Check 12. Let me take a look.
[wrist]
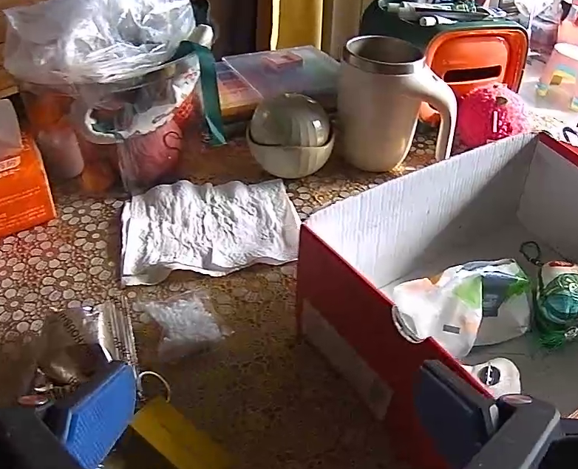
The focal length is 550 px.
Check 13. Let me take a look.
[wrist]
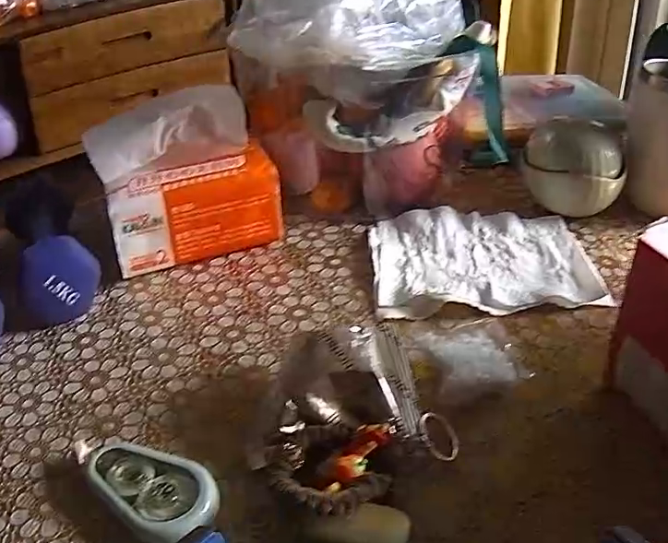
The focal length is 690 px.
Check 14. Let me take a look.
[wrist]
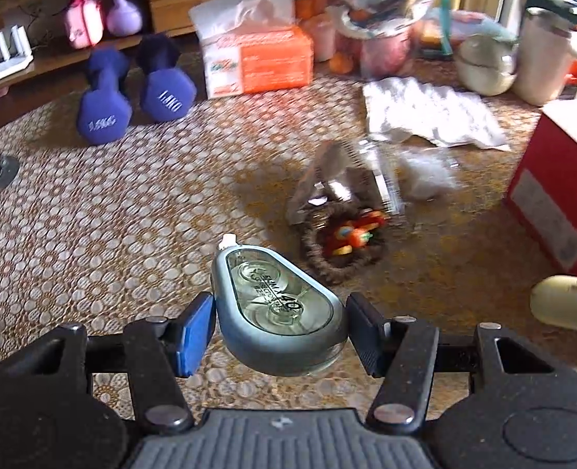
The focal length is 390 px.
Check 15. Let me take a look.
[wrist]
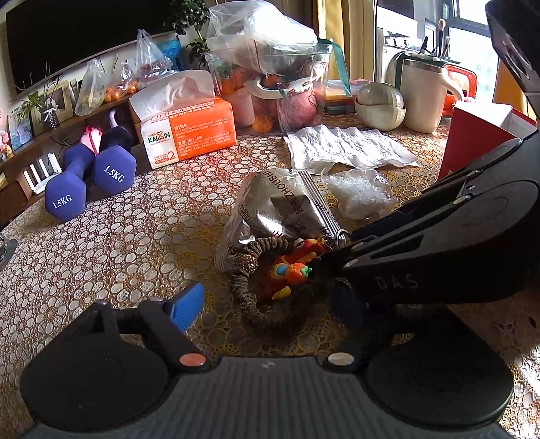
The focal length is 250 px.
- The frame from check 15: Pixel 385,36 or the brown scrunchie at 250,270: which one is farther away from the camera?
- Of the pair pixel 385,36 and the brown scrunchie at 250,270, the one farther out is pixel 385,36.
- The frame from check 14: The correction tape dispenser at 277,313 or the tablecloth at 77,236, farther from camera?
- Ranking the correction tape dispenser at 277,313 and the tablecloth at 77,236 by depth, the farther comes out as the tablecloth.
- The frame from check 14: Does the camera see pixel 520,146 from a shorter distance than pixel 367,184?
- no
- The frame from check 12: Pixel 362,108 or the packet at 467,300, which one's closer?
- Comparing the packet at 467,300 with pixel 362,108, the nearer to the camera is the packet at 467,300.
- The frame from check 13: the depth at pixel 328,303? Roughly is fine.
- The depth at pixel 328,303 is 49 centimeters.
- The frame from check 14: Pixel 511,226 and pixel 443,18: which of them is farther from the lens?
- Given pixel 511,226 and pixel 443,18, the farther one from the lens is pixel 443,18.
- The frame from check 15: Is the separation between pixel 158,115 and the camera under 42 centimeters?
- yes
